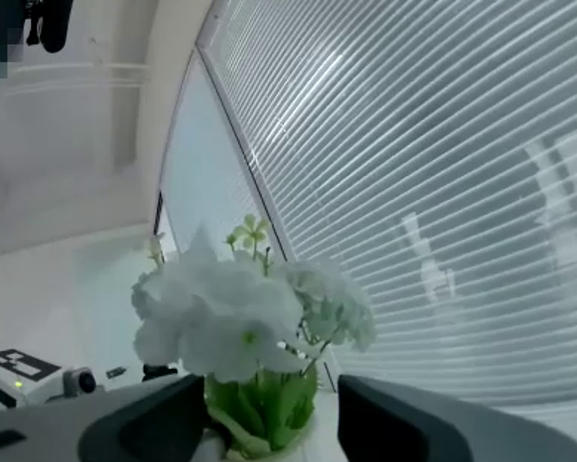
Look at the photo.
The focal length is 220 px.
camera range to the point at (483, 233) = 28.5 cm
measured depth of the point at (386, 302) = 42.7 cm
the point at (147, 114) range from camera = 170.3 cm
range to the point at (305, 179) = 55.8 cm
